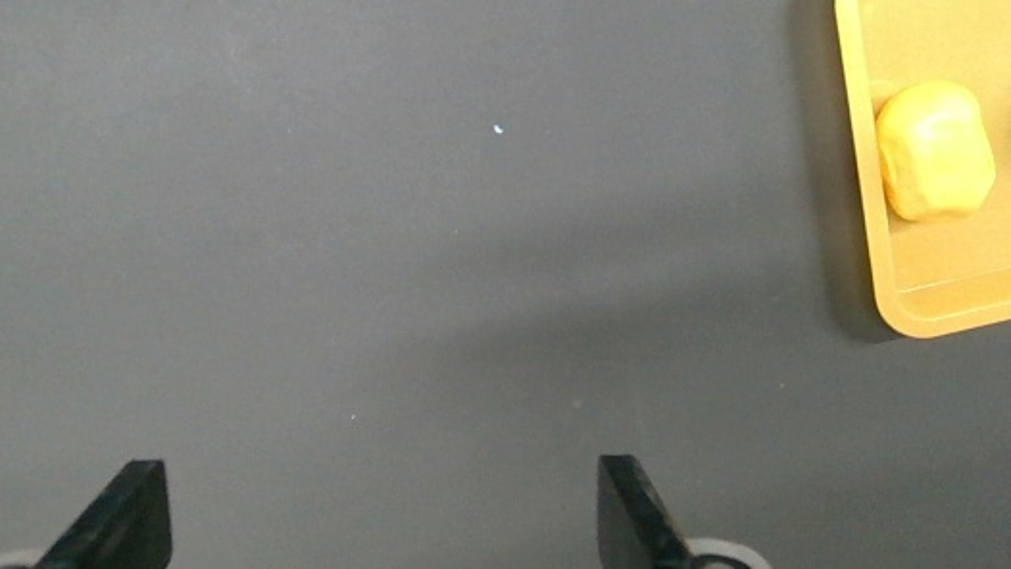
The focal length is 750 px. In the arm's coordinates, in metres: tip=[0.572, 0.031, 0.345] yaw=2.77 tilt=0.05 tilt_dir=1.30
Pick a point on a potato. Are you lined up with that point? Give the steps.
Potato: pixel (935, 148)
Going straight down, the gripper lands at: (415, 246)
Gap right in the image ≈ 0.321 m
Gap up in the image ≈ 0.061 m
Image right, in the arm's axes = (cos(yaw), sin(yaw)) = (cos(2.77), sin(2.77)) = (-0.932, 0.363)
Image up, in the arm's axes = (-sin(yaw), cos(yaw)) = (-0.363, -0.932)
Move = gap right × image right + gap up × image up = 0.321 × (-0.932, 0.363) + 0.061 × (-0.363, -0.932) = (-0.321, 0.060) m
Goal = tip + move = (0.572, 0.031) + (-0.321, 0.060) = (0.251, 0.091) m
Length of the move = √((-0.321)² + 0.060²) = 0.327 m
Lined up (within 0.02 m)? 0.327 ≥ 0.02, so no
